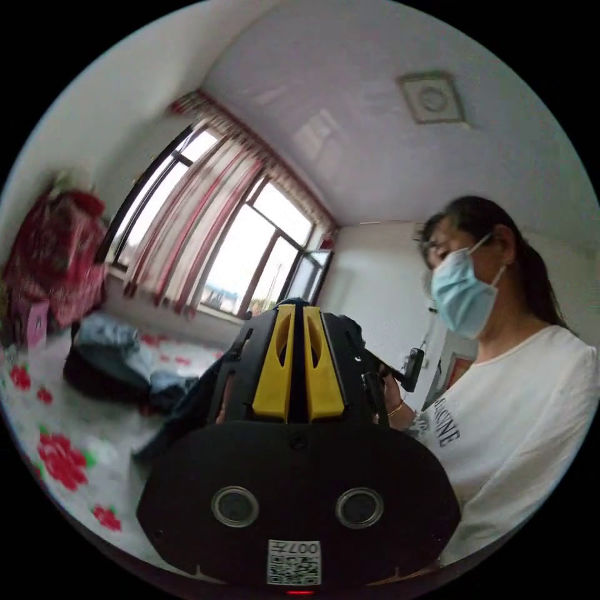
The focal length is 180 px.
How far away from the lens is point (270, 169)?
2188mm

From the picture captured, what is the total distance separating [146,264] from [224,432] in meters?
2.19

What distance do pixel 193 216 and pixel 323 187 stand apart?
6.825 feet

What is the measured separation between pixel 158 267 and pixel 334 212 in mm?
3040

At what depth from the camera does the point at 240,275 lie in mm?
2535

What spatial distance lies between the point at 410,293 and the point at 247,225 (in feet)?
8.40

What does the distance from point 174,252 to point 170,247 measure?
0.08m

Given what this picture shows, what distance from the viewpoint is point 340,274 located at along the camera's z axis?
300.2 cm

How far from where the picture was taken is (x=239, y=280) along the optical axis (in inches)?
99.72

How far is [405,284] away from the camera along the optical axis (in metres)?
2.26

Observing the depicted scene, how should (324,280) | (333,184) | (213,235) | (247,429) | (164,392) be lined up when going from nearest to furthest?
1. (247,429)
2. (164,392)
3. (213,235)
4. (333,184)
5. (324,280)

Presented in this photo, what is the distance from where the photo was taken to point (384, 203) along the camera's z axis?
2378 millimetres

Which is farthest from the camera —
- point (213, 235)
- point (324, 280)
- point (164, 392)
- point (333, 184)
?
point (324, 280)

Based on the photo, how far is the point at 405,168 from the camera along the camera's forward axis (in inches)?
63.80

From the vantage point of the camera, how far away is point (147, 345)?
117.8cm

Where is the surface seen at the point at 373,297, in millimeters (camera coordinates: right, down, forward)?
(1052, -119, 2507)

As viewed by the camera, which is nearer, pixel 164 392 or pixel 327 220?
pixel 164 392

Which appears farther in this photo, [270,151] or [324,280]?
[324,280]

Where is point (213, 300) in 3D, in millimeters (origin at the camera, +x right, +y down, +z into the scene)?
(-1255, -59, 2280)

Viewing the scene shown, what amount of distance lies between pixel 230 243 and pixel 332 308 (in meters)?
1.86

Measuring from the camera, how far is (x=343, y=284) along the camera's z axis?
2.90 metres

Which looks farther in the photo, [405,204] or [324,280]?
[324,280]

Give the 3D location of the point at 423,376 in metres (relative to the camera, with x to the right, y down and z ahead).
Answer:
(1.476, 0.875, 1.753)
